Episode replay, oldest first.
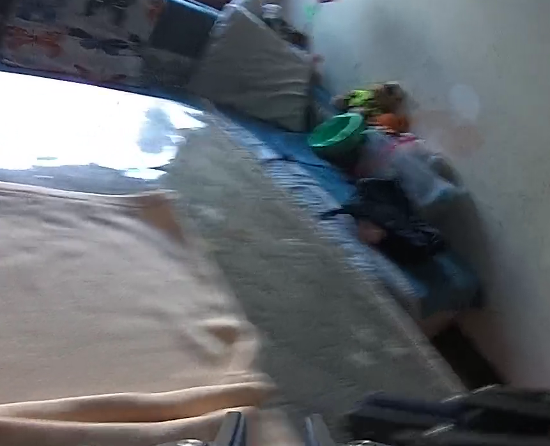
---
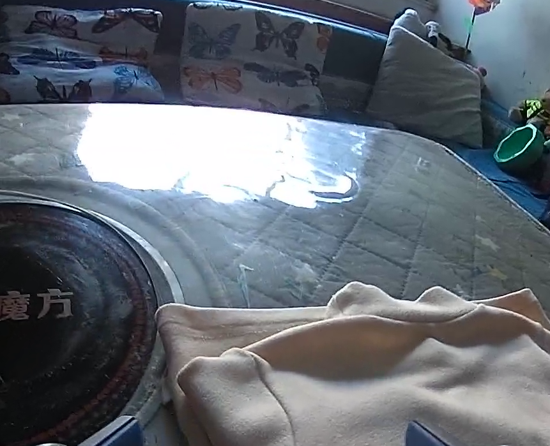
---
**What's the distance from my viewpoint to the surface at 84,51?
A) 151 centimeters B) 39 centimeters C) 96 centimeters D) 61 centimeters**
A

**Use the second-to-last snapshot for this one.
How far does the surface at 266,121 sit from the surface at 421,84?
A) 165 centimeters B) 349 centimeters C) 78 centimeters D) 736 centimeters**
C

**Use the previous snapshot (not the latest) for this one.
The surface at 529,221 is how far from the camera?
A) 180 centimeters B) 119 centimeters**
A

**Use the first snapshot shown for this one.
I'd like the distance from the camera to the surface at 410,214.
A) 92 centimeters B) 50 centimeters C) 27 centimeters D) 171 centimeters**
D

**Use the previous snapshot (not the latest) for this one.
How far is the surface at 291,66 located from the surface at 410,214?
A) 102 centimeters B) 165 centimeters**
A

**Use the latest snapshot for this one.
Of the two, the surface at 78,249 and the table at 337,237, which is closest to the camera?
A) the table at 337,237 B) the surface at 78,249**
B

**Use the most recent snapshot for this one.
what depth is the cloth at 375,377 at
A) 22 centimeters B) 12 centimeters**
A

